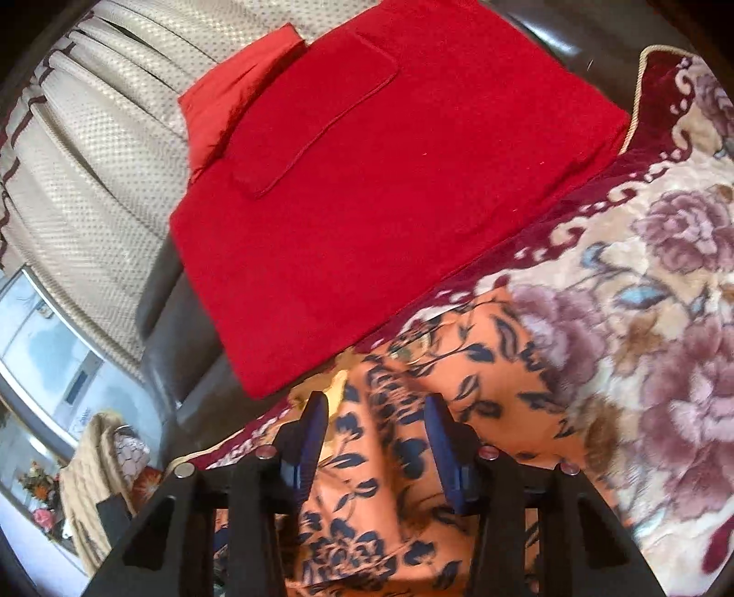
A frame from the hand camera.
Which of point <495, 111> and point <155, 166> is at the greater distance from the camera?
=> point <155, 166>
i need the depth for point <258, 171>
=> 0.372 meters
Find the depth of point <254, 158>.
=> 0.367 meters
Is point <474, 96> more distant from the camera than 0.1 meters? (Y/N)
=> Y
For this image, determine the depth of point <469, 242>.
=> 0.290 meters
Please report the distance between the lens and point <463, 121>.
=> 0.255 meters
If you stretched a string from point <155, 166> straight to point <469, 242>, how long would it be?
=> 0.840 meters
